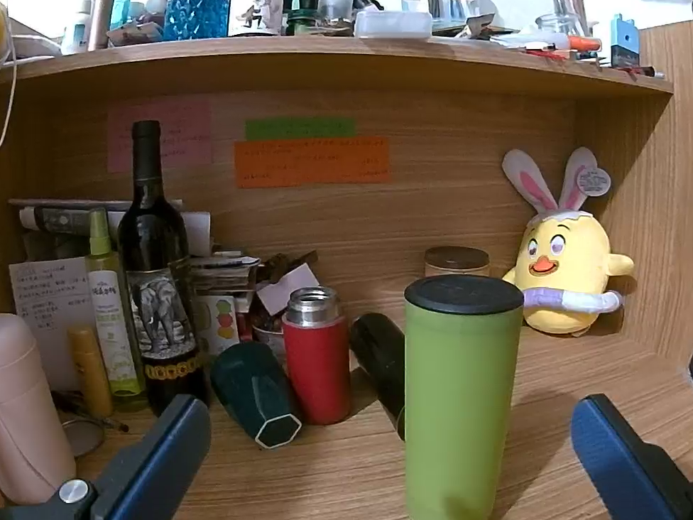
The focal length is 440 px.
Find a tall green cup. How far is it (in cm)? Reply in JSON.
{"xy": [458, 413], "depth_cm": 22.3}
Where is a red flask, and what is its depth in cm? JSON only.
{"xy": [316, 356], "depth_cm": 38.1}
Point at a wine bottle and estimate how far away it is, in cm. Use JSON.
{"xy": [156, 278], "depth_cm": 35.1}
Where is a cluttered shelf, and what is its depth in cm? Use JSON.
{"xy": [322, 65], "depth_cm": 37.6}
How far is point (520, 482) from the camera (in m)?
0.319
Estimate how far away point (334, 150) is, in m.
0.563
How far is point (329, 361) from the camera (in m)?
0.388
